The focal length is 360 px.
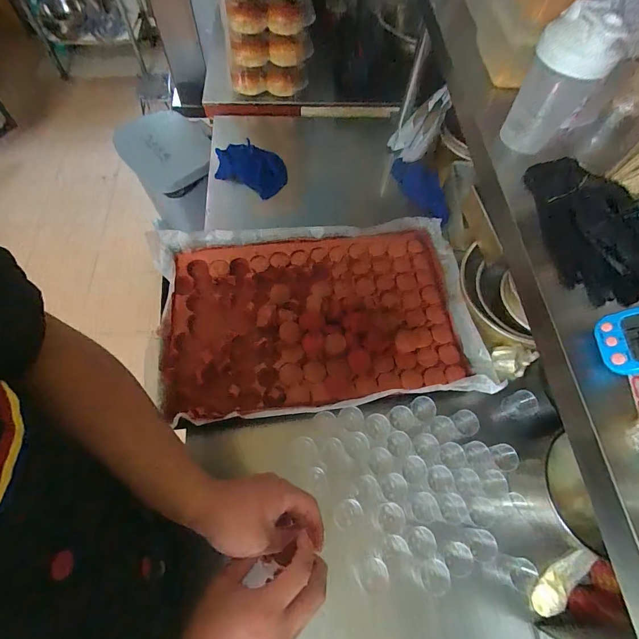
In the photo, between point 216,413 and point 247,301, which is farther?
point 247,301

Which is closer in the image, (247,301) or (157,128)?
(247,301)

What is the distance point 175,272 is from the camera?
77.1 centimetres

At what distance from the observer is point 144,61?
1969 mm

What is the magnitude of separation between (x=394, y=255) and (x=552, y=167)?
349 millimetres

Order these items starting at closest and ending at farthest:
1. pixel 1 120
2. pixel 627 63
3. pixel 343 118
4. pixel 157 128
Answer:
pixel 627 63
pixel 343 118
pixel 157 128
pixel 1 120

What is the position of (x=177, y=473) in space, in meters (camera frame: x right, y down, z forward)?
(-0.143, 0.154, 0.365)

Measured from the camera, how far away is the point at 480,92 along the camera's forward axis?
67.5cm

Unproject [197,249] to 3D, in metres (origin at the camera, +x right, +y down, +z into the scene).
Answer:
(-0.263, -0.150, 0.786)

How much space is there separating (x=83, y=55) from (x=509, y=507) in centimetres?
285.7

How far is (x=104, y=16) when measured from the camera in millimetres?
1989

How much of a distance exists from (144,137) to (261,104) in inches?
22.44

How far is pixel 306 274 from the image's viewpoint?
0.78 metres

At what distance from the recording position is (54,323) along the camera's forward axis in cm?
37.1

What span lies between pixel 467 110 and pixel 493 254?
0.944ft

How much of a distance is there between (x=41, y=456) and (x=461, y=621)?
2.122ft

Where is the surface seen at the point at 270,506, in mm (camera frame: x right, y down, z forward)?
(-50, 191, 372)

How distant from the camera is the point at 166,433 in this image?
0.39m

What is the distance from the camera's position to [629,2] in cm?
45.0

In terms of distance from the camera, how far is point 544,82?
476mm

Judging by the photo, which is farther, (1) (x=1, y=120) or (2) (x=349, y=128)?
(1) (x=1, y=120)

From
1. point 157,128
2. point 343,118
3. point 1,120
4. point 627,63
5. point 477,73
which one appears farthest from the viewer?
point 1,120

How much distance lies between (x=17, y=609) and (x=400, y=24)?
1.38 metres
